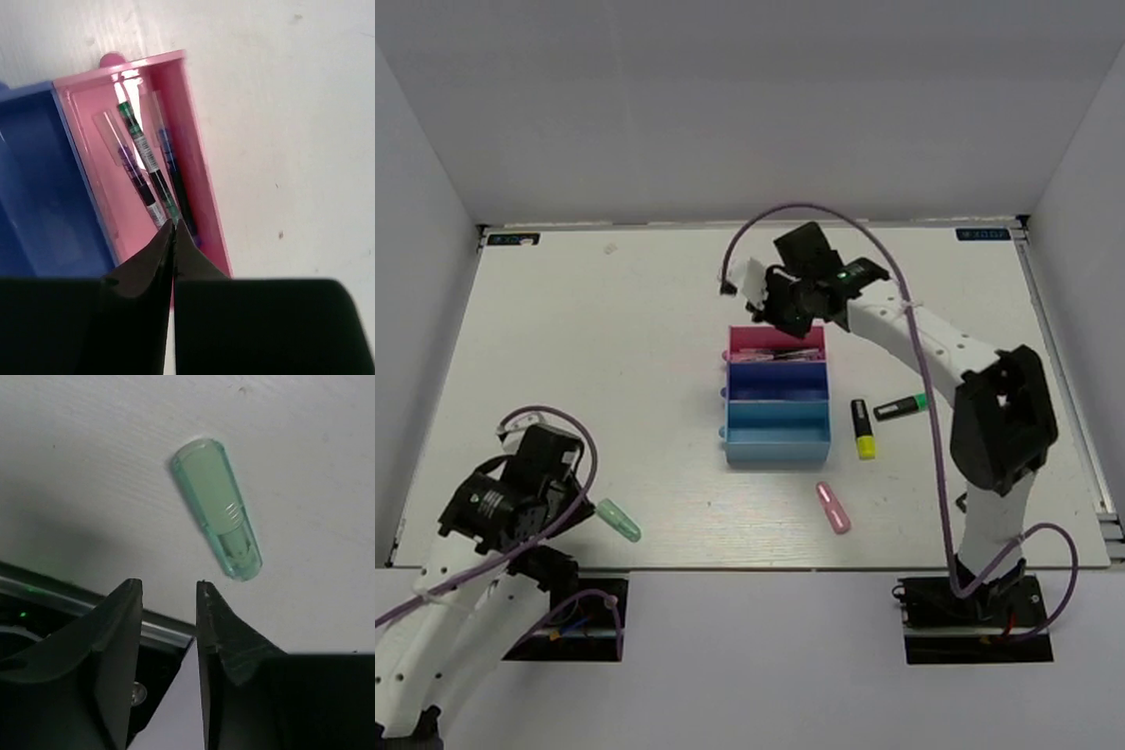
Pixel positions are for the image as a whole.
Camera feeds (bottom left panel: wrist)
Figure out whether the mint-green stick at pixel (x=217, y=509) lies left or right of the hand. Easy: right.
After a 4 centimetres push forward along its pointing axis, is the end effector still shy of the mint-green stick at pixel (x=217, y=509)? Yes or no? Yes
